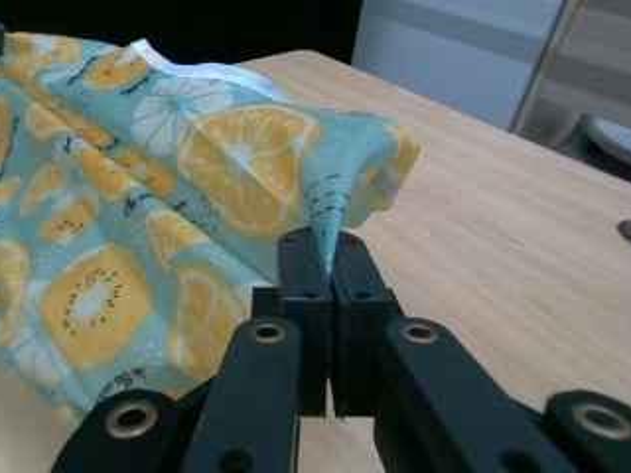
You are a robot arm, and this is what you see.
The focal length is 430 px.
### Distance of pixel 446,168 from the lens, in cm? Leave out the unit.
46.2

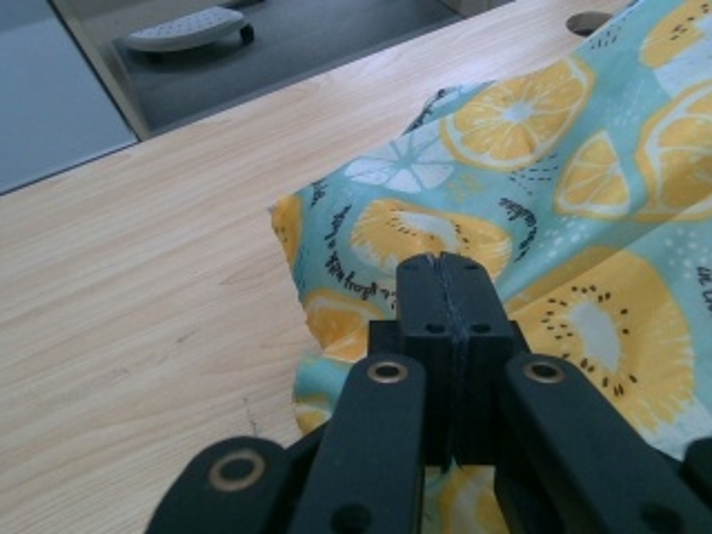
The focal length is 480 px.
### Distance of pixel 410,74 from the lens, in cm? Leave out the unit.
41.9

